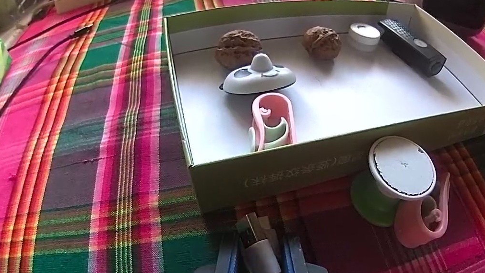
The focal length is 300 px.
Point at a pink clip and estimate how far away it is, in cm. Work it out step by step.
Pixel: (273, 127)
Edge pixels: (252, 123), (293, 116)
Apparent span = √((293 - 252)² + (123 - 116)²) = 42 px
Real span ≈ 2.2 cm
Depth = focal length × real span / apparent span = 300 × 2.2 / 42 = 15.7 cm
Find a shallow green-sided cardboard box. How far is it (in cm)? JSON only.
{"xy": [247, 177], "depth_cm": 12.5}
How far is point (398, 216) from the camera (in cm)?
12.6
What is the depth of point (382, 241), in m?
0.133
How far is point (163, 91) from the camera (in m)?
0.192
